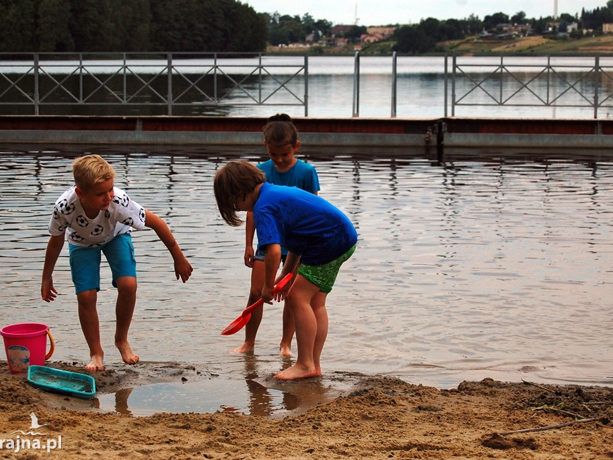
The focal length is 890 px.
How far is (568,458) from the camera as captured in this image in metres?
3.54

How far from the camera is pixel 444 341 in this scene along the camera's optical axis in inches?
223

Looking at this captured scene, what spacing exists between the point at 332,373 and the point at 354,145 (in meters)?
13.7

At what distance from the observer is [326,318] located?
195 inches

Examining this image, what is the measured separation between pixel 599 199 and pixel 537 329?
600 centimetres

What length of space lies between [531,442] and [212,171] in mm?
10975

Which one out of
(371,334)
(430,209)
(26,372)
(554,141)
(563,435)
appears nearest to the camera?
(563,435)

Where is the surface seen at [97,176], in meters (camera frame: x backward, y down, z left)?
(-4.41, -0.27, 1.04)

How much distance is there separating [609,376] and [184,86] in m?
43.4

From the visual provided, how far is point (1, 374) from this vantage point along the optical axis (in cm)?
469

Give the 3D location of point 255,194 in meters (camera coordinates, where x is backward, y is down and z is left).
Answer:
(-4.54, -0.18, 0.26)

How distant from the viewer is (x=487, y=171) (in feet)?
47.3

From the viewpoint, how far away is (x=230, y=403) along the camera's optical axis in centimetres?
447

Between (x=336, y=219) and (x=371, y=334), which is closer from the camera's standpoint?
(x=336, y=219)

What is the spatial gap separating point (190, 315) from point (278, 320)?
61 cm

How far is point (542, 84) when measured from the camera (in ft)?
165

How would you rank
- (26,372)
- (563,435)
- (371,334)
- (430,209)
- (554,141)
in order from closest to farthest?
(563,435)
(26,372)
(371,334)
(430,209)
(554,141)

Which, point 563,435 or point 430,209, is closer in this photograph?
point 563,435

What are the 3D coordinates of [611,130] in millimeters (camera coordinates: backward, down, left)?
(-18188, -2044, -6257)

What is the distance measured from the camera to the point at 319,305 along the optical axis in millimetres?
4925

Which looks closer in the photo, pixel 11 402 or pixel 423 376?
pixel 11 402

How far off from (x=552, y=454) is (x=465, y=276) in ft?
12.4

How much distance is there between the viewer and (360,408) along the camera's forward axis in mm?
4229
